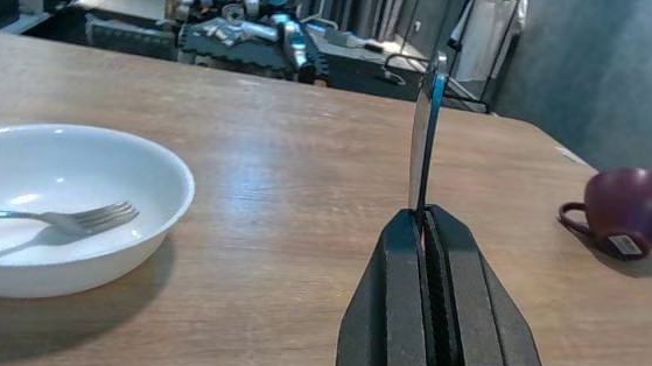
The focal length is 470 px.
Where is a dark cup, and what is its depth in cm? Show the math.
Pixel: (633, 208)
Edges: (598, 248), (649, 171)
Size in pixels = √((649 - 598)² + (248 - 171)²) = 92 px
Actual size ≈ 9.2 cm
Depth = focal length · actual size / size in pixels = 470 · 9.2 / 92 = 47.0 cm
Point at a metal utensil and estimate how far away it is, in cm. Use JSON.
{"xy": [91, 222], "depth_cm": 30.5}
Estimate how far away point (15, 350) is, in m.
0.23
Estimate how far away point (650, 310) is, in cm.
40.3
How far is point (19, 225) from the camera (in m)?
0.29
